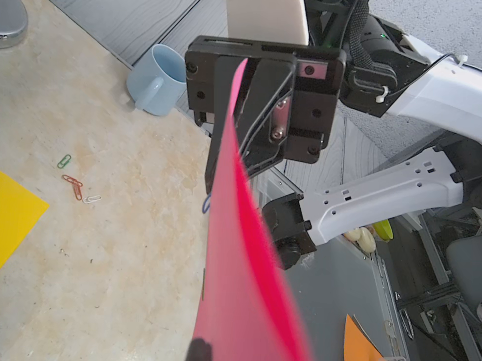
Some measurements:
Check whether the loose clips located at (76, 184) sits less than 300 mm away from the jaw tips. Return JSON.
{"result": false}
